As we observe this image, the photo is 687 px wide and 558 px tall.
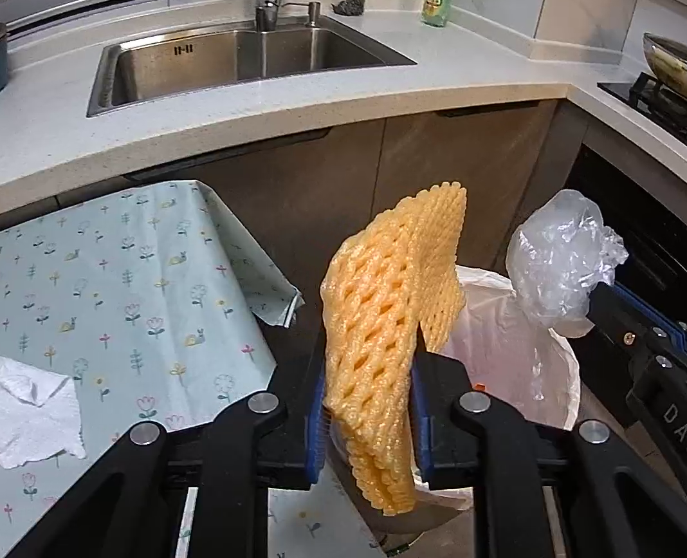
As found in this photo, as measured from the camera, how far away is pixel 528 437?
0.218ft

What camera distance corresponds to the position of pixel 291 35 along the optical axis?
80.3 cm

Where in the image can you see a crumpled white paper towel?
[17,405]

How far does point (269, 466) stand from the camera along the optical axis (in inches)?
2.73

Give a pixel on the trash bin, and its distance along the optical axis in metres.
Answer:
(554,373), 0.365 metres

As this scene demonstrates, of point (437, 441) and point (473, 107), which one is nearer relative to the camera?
point (437, 441)

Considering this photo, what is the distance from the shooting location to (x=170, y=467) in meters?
0.068

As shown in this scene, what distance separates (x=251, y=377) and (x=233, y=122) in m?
0.319

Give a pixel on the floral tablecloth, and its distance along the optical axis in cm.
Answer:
[123, 270], 36.3 cm

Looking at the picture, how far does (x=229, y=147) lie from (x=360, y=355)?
0.455m

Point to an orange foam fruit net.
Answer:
(390,315)

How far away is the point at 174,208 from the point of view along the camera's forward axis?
0.429 meters

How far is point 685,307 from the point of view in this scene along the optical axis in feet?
2.120

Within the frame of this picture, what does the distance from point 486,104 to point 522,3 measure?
1.312 ft

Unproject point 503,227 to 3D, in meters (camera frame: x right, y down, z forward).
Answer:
(0.460, -0.140, 1.065)

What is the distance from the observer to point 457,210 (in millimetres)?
157

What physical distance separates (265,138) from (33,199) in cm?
32.7

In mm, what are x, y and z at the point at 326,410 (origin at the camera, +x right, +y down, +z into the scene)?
(-4, 33, 95)

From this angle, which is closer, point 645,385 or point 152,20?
point 645,385

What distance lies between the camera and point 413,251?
0.400 feet

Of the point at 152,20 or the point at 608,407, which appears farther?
the point at 608,407
